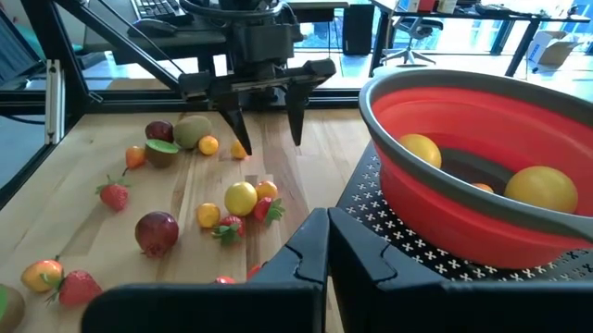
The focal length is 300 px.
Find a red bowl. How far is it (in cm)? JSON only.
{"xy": [495, 117], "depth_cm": 27.5}
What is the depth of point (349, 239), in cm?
7.8
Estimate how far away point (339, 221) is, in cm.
9.1
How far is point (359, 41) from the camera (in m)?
3.476
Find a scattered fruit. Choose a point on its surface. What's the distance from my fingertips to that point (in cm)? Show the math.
Where the fingertips would meet: at (331, 217), depth ≈ 10.9 cm
Scattered fruit: at (242, 194), depth ≈ 39.1 cm
Forward = object depth − fingertip depth = 39.1 − 10.9 = 28.2 cm
Right of the fingertips ≈ -8.9 cm
Down from the fingertips ≈ 1.9 cm
Distance = √(forward² + right² + down²) = √(28.2² + (-8.9)² + 1.9²) = 29.6 cm
